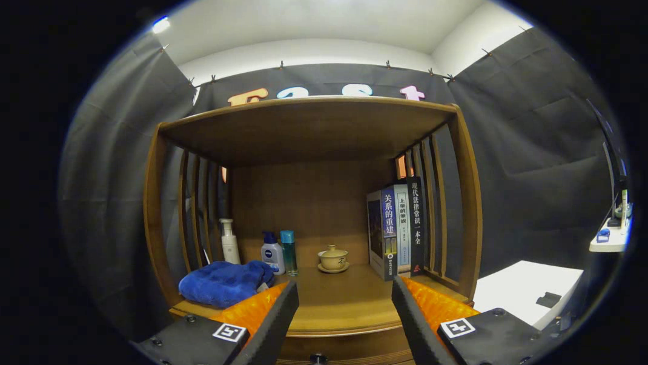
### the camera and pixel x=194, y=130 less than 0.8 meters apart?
yes

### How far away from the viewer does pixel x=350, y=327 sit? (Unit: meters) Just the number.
0.238

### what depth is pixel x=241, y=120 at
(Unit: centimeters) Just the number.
33.3

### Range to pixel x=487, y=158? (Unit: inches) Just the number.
30.9

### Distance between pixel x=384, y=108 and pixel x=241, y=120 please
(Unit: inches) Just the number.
10.3

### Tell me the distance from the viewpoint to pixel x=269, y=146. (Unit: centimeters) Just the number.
49.3

